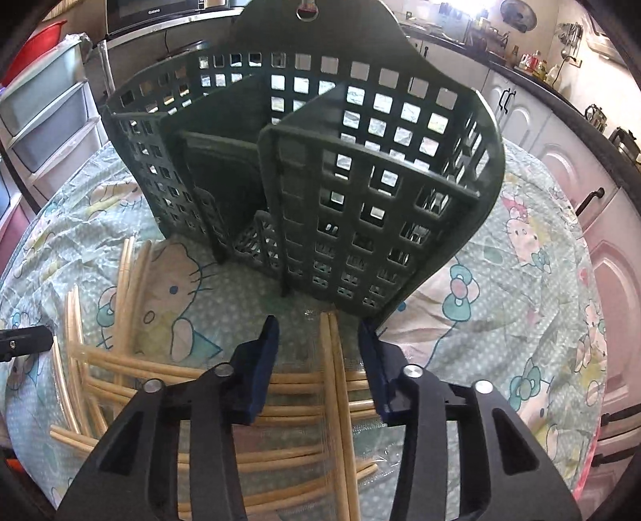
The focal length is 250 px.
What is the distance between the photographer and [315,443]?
0.102 meters

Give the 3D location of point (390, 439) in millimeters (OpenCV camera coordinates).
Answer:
(39, 95, 105)

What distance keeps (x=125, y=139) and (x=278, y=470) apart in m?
0.194

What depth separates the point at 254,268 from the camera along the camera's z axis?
0.501 ft

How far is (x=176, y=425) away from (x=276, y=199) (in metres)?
0.089

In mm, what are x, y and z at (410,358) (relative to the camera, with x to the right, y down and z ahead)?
(54, 55, 130)

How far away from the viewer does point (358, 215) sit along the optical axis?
0.252 feet

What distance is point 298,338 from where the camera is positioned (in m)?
0.134

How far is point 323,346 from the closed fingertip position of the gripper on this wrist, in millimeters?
9

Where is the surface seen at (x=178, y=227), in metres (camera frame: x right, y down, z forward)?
(-0.099, -0.026, 0.153)

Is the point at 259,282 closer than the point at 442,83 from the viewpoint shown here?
No

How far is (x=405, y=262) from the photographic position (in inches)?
3.44

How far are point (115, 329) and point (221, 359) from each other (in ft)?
0.272

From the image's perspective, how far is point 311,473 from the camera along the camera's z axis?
92 millimetres

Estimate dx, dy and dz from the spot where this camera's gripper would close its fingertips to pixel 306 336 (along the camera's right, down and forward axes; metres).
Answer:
(-0.008, 0.005, 0.006)

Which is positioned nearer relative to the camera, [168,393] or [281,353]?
[168,393]

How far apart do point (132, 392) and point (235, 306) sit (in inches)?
3.37

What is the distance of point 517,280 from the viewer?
0.164m

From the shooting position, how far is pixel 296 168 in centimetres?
7.0

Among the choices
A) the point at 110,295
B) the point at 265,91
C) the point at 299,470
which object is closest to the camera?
the point at 299,470

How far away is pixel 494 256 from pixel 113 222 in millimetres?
348

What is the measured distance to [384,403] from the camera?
2.66 inches

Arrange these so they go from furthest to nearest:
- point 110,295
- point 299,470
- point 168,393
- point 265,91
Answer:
point 110,295 > point 265,91 > point 299,470 > point 168,393

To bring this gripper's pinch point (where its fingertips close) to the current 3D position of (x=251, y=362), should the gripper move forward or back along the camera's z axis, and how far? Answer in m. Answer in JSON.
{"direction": "back", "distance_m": 0.045}

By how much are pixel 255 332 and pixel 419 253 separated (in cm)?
9.9

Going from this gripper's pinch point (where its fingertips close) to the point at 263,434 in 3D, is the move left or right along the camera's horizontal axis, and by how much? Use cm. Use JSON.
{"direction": "left", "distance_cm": 3.0}
